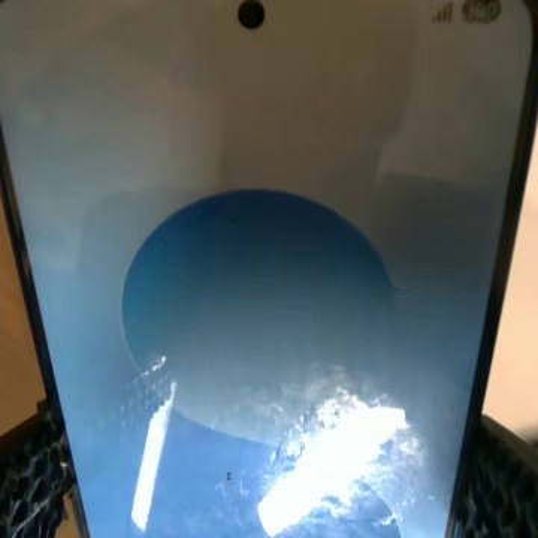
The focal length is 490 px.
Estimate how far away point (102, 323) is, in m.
0.081
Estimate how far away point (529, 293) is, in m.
0.455
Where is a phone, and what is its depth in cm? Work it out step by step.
Pixel: (260, 150)
Edge pixels: (18, 269), (507, 269)
Apparent size = 507 - 18 = 489 px
True size ≈ 7.8 cm
Distance from the camera = focal length × true size / apparent size = 490 × 7.8 / 489 = 7.8 cm
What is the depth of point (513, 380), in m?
0.561
